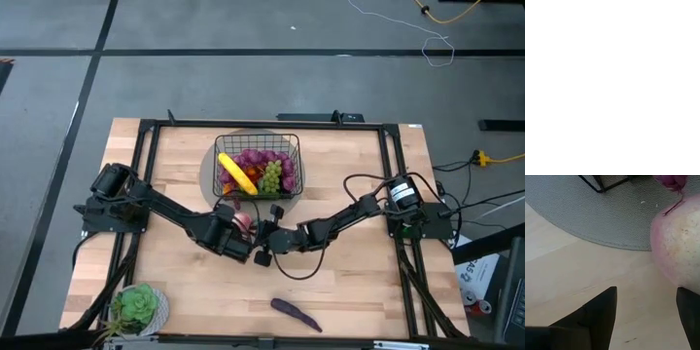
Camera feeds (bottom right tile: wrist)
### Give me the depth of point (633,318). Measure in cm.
14.7

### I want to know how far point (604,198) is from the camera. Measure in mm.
157

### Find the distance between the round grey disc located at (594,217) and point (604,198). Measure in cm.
2.0

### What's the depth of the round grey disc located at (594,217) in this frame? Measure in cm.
15.7

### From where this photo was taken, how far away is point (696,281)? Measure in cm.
8.9

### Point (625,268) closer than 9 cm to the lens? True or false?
False

